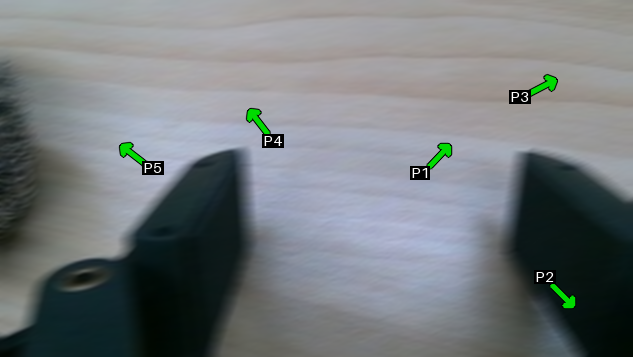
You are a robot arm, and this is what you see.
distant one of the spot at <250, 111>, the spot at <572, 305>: the spot at <250, 111>
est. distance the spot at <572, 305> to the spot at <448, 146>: 56 millimetres
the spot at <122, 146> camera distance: 126 millimetres
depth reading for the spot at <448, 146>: 122 millimetres
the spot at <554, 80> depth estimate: 130 millimetres
